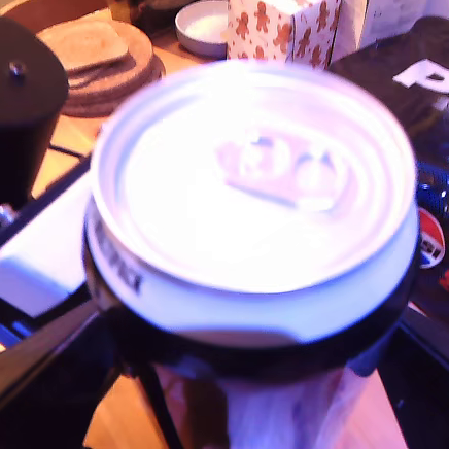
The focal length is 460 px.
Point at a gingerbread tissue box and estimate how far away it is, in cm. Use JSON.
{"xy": [273, 26], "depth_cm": 58.0}
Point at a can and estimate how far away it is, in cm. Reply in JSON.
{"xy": [252, 230], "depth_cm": 7.5}
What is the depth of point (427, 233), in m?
0.392
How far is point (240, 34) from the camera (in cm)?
63.8
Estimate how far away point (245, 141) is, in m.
0.087
